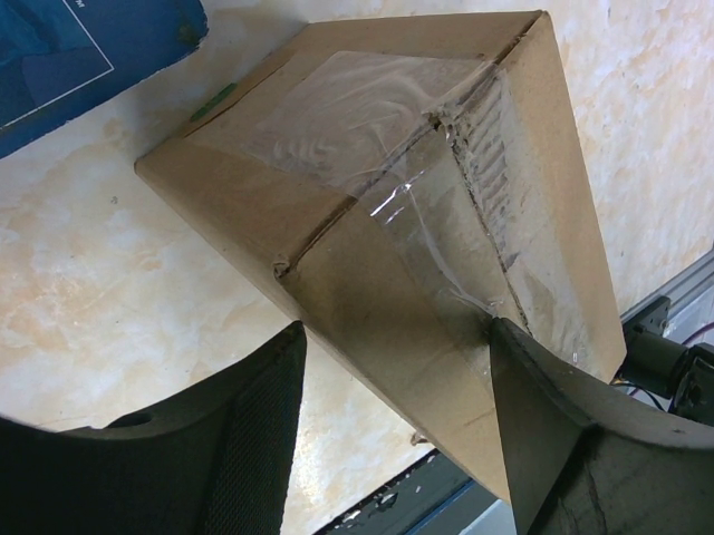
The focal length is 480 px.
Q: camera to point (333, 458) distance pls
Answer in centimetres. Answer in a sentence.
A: Point (333, 458) sits 30.6 centimetres from the camera.
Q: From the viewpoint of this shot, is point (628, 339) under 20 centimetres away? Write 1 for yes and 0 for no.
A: 0
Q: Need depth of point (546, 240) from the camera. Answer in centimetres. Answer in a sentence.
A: Point (546, 240) appears at a camera distance of 14.3 centimetres.
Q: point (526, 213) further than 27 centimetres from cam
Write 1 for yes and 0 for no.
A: 0
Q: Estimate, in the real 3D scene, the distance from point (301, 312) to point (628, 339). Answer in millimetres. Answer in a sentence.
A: Taking depth into account, point (301, 312) and point (628, 339) are 521 millimetres apart.
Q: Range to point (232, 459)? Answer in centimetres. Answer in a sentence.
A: The depth of point (232, 459) is 8.1 centimetres.
